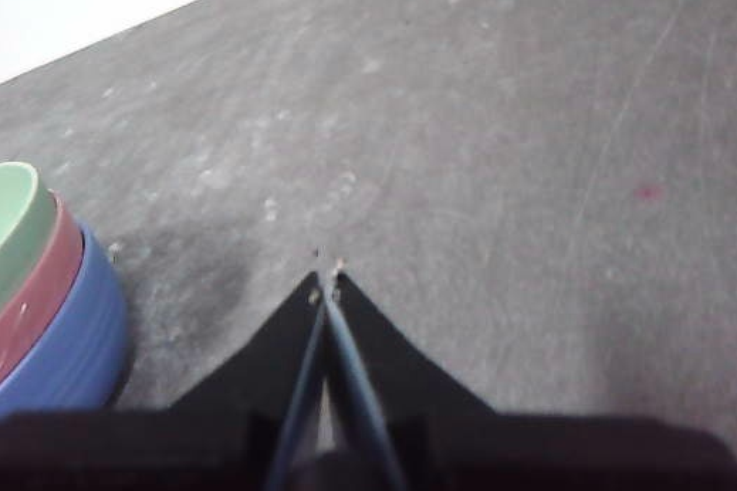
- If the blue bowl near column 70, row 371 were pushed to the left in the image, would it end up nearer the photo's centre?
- no
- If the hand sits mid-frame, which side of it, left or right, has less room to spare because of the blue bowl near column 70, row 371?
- left
